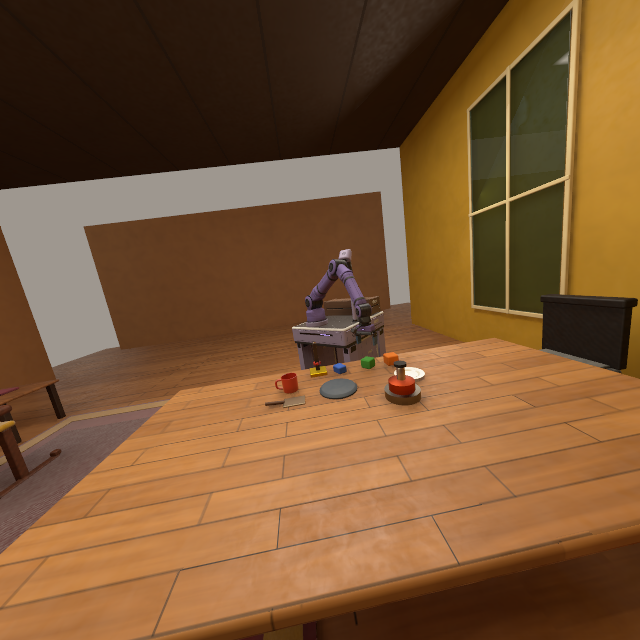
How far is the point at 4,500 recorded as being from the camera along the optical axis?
5.608 ft

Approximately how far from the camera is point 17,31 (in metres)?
1.991

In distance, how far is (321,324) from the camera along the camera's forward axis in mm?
1895

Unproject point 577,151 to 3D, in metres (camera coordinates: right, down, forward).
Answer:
(2.197, -1.438, 1.950)

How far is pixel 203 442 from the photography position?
880mm

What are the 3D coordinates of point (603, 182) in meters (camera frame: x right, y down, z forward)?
(2.258, -1.095, 1.821)

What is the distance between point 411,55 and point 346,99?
0.900m

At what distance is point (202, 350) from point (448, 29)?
6.689 m

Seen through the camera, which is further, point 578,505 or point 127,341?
point 127,341

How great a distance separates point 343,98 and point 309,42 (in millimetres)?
962

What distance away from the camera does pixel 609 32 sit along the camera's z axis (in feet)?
5.476

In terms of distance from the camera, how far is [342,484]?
2.031ft

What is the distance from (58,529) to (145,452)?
27.0 centimetres

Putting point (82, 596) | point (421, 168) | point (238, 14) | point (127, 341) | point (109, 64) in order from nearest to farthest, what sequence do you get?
1. point (82, 596)
2. point (238, 14)
3. point (109, 64)
4. point (421, 168)
5. point (127, 341)

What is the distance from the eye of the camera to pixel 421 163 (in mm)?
4135

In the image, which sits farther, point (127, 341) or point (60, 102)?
point (127, 341)

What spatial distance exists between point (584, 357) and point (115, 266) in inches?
390.31

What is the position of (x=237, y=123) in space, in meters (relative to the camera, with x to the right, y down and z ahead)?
(-1.248, -2.972, 3.457)

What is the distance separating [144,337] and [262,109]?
7280mm

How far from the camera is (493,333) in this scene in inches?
122.85

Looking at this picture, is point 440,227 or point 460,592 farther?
point 440,227

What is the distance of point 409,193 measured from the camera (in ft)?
15.382

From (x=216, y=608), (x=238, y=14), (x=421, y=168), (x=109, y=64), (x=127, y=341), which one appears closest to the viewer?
(x=216, y=608)
